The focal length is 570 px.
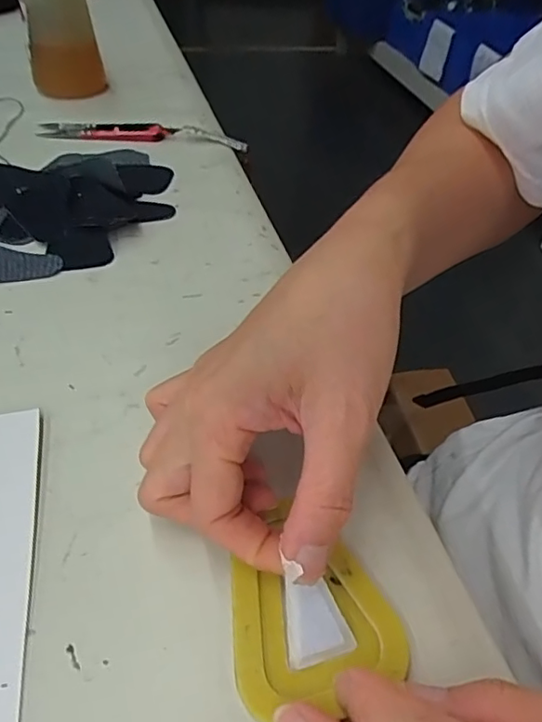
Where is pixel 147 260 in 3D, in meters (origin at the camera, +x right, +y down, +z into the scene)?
(-0.078, -0.063, 0.369)

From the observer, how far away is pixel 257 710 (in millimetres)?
185

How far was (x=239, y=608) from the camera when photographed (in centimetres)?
20.8

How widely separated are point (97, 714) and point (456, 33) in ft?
9.06

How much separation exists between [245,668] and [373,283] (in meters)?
0.14

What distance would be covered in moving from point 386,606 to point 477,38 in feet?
9.28

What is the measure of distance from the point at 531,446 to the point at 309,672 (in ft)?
0.76

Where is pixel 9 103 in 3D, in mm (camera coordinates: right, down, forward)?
(-235, -230, 530)

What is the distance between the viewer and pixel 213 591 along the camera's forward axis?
0.22 m

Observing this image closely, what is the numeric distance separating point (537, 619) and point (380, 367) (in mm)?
154

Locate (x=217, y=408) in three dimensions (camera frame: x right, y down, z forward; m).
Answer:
(-0.019, 0.017, 0.198)

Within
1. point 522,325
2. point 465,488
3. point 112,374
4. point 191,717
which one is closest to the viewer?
point 191,717

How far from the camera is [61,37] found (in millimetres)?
531

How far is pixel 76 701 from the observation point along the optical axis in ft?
0.62

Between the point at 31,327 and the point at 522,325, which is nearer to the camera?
the point at 31,327

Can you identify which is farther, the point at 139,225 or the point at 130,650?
the point at 139,225

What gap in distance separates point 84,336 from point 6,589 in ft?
0.46

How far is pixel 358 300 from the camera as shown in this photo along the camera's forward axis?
0.680 feet

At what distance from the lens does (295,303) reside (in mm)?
209

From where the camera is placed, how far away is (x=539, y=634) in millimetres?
253

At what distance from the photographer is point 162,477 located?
223 millimetres

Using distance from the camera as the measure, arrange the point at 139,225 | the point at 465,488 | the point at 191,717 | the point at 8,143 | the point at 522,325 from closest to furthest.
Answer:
the point at 191,717, the point at 465,488, the point at 139,225, the point at 8,143, the point at 522,325

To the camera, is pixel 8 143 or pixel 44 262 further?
pixel 8 143
